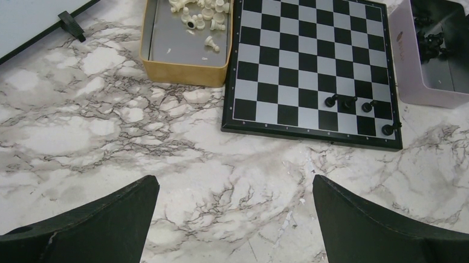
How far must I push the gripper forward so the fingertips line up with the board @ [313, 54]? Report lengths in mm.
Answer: Approx. 304 millimetres.
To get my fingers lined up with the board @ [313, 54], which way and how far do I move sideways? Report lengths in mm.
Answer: 116 millimetres to the right.
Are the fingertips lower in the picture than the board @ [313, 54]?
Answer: Yes.
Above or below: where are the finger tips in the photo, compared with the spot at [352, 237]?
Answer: Above.
